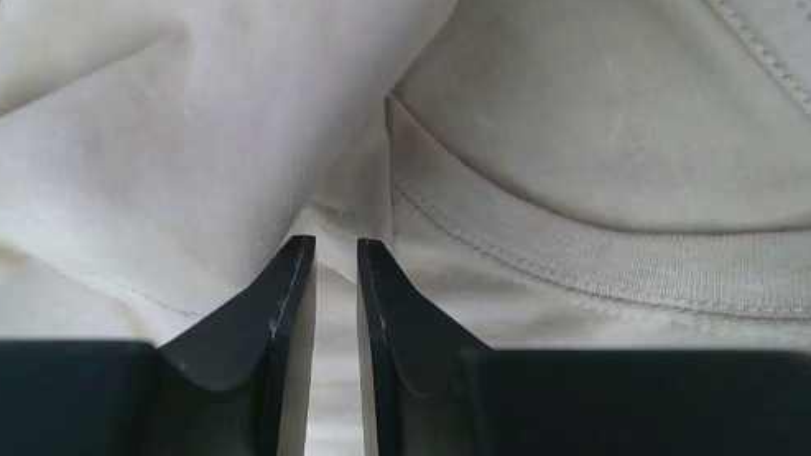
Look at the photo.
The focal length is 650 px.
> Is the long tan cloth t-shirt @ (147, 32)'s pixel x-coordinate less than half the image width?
yes
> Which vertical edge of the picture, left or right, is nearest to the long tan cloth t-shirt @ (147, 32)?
left
